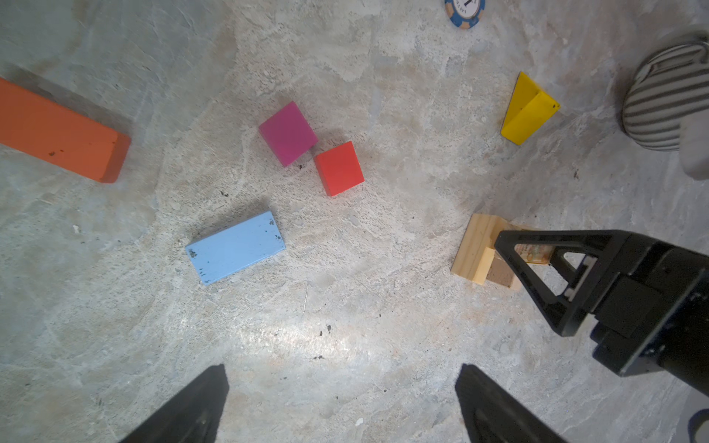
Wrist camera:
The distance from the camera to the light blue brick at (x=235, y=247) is 0.174 meters.
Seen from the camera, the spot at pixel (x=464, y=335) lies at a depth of 0.272 meters.
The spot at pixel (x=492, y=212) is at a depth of 0.257 meters.
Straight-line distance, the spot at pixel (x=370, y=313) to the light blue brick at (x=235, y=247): 0.131 meters.
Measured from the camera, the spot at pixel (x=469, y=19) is 0.212 meters away.
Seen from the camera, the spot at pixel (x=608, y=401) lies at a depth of 0.388 meters.
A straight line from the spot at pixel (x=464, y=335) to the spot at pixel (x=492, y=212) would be 0.128 meters long.
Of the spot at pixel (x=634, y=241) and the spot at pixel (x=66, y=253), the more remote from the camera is the spot at pixel (x=66, y=253).
